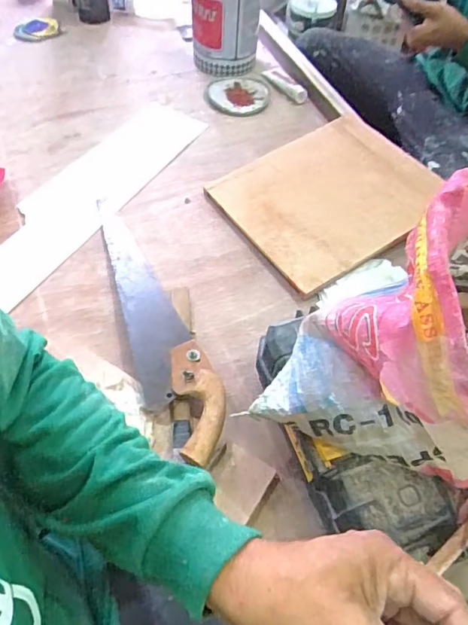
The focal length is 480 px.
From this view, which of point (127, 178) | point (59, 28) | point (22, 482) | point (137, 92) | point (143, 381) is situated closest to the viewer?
point (22, 482)

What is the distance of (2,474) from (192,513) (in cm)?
14.9

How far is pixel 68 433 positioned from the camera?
33.3 centimetres

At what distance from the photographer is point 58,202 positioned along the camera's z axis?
0.909 meters

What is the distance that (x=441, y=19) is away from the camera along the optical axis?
34.91 inches

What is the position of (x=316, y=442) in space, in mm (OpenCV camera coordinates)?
(94, 148, 546)

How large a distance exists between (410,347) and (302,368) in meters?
0.169

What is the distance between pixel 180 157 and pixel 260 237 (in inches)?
11.69

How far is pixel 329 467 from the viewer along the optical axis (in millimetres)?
534

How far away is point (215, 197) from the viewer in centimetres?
93.7

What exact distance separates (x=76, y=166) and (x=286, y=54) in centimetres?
67.3

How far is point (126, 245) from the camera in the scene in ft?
2.837

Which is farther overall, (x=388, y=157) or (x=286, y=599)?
(x=388, y=157)

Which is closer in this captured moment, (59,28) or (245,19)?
(245,19)

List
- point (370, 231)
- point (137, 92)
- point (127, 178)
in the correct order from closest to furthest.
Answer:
point (370, 231)
point (127, 178)
point (137, 92)

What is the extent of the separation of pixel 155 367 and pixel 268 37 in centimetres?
102.0

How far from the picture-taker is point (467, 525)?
0.487 metres

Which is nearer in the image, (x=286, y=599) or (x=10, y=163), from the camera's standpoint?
(x=286, y=599)

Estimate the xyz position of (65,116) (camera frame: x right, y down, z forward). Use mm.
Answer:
(-387, -451, 1101)

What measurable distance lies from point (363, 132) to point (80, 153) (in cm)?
60.8

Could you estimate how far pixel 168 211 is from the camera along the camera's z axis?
0.931m

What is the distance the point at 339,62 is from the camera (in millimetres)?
1270

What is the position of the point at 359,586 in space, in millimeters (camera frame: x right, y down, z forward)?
(68, 150, 261)
